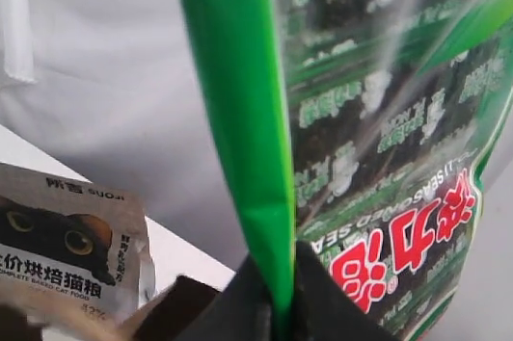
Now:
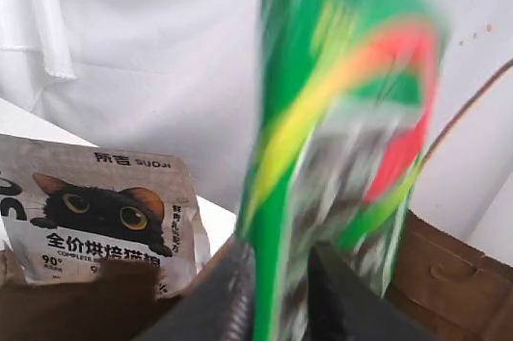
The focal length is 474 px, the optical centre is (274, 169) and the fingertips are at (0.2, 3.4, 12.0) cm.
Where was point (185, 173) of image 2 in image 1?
[138, 207]
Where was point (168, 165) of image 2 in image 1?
[121, 197]
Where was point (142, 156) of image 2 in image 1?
[95, 187]
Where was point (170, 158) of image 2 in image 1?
[124, 192]
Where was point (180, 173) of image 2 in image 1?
[133, 207]
